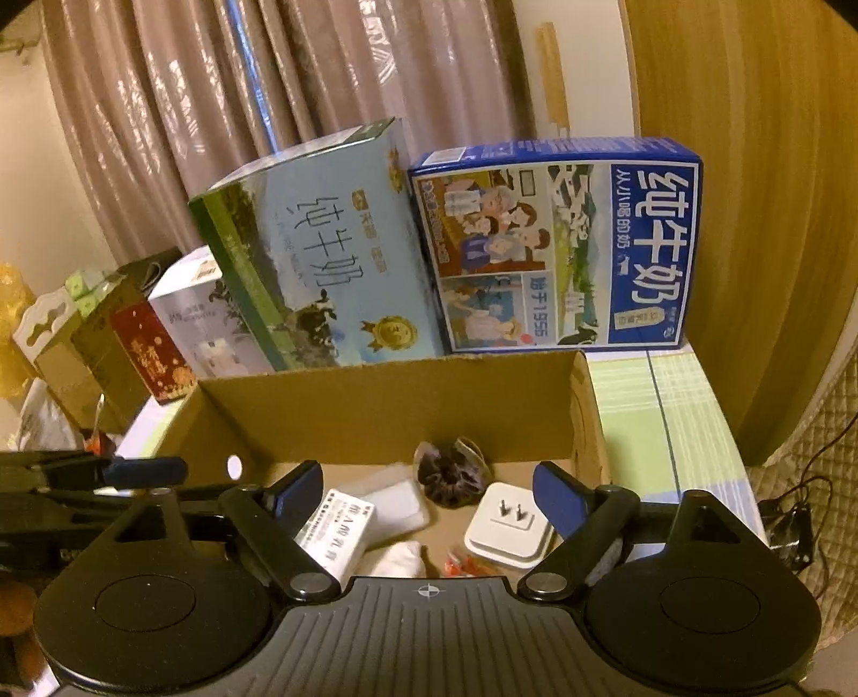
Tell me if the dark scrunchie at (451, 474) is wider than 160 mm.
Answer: No.
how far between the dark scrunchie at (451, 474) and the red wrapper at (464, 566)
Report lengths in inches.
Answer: 3.0 in.
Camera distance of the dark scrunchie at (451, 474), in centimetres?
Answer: 32.1 cm.
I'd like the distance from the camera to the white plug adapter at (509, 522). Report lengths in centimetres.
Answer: 28.2 cm.
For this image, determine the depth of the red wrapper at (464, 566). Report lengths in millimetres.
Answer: 286 mm.
